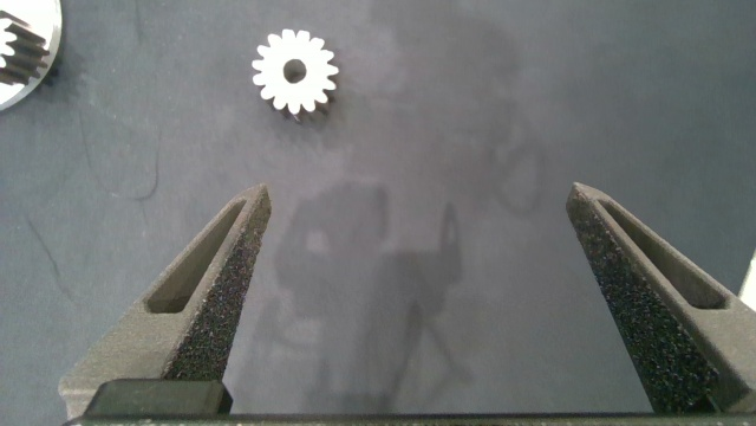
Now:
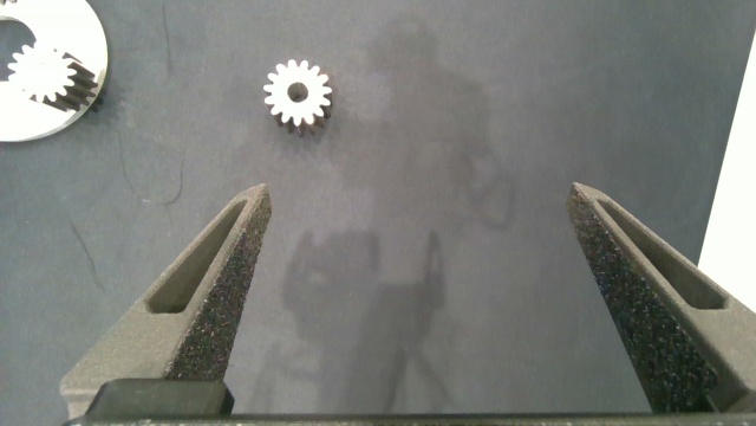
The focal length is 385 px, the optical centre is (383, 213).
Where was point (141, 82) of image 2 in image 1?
[105, 50]
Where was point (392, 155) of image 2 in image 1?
[406, 149]
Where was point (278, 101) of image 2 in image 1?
[270, 81]
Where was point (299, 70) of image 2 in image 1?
[297, 42]
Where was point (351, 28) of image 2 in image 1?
out of view
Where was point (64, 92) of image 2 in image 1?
[3, 64]
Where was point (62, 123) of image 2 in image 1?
[7, 100]
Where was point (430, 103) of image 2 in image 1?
[454, 87]
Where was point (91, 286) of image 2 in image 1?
[55, 292]
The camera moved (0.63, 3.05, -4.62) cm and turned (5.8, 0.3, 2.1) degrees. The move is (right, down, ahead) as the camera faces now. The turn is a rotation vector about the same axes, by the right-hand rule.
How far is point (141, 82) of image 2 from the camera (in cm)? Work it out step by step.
Same point in image 1: (105, 50)
Lens distortion: small
With the camera's turn undone = (105, 50) rotated by (-5.8, -0.3, -2.1) degrees = (107, 104)
Shift in x = 107 − 141 = -34 px
Pixels from centre = 107 − 383 = -276 px
Depth = (focal length × move right − pixels from centre × move ahead) / shift = (385 × 0.63 − (-276) × (-4.62)) / (-34) = (242.55 − 1275.12) / (-34) = -1032.57 / (-34) = 30.4 cm
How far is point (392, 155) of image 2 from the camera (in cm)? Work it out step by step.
Same point in image 1: (406, 149)
Lens distortion: small
With the camera's turn undone = (406, 149) rotated by (-5.8, -0.3, -2.1) degrees = (402, 188)
Shift in y = 188 − 155 = 33 px
Pixels from centre = 188 − 213 = -25 px
Depth = (focal length × move down − pixels from centre × move ahead) / shift = (385 × 3.05 − (-25) × (-4.62)) / 33 = (1174.25 − 115.5) / 33 = 1058.75 / 33 = 32.1 cm
